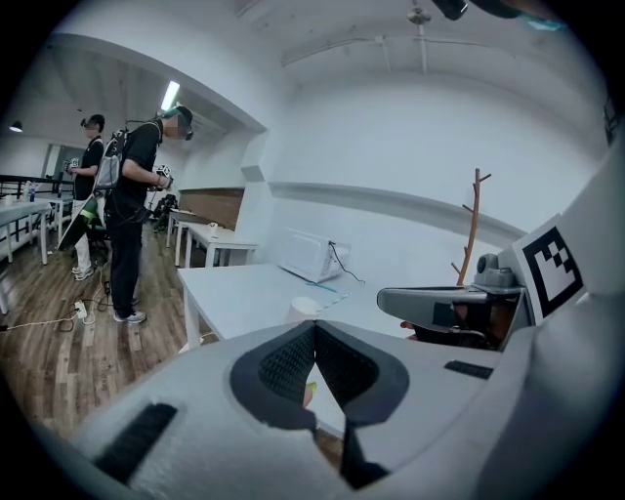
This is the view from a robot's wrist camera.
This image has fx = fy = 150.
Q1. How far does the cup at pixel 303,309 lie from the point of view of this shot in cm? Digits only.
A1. 33

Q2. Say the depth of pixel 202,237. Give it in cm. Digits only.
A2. 114

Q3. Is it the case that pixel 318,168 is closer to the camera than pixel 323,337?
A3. no

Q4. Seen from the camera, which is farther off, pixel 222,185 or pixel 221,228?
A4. pixel 222,185

